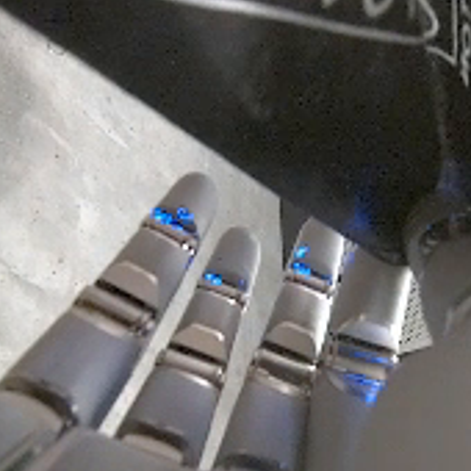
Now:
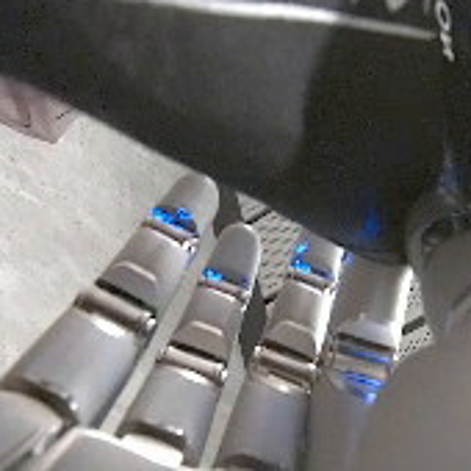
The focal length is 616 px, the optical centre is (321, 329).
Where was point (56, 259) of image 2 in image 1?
[133, 205]
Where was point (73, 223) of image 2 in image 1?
[154, 173]
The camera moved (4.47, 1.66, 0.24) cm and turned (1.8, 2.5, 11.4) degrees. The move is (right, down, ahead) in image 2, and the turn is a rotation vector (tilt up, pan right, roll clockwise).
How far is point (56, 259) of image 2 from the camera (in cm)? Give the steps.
Same point in image 1: (133, 205)
Lens distortion: small, but non-square pixels can throw off triangulation
Depth by eye ≈ 88.2 cm
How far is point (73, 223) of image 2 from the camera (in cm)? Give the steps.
Same point in image 1: (154, 173)
Lens distortion: small, but non-square pixels can throw off triangulation
Depth by eye ≈ 95.5 cm
